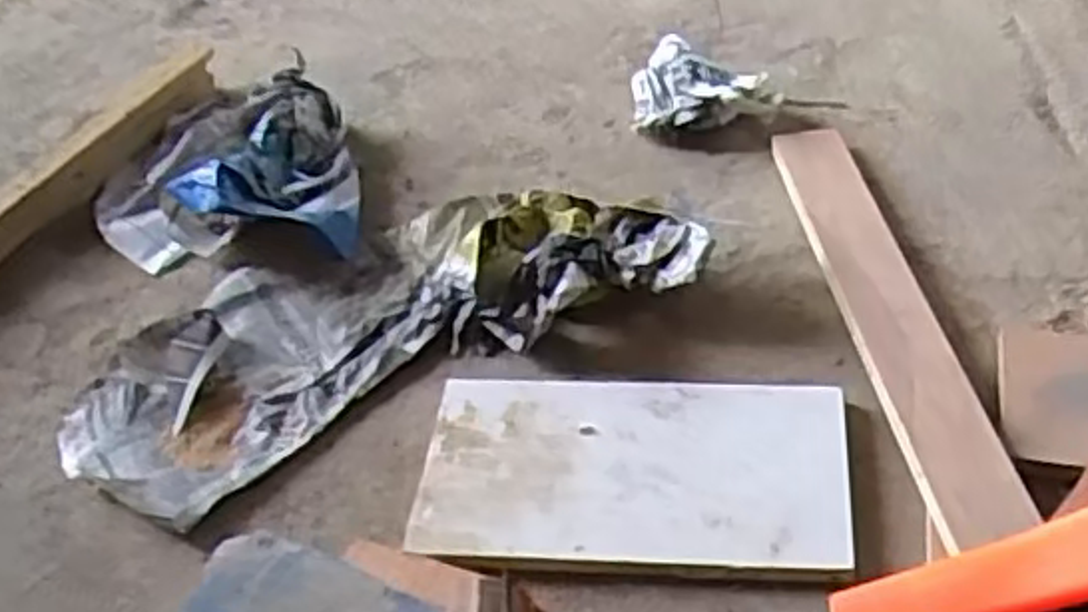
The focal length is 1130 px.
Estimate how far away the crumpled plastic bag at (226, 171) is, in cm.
93.7
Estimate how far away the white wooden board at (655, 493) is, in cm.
72.7
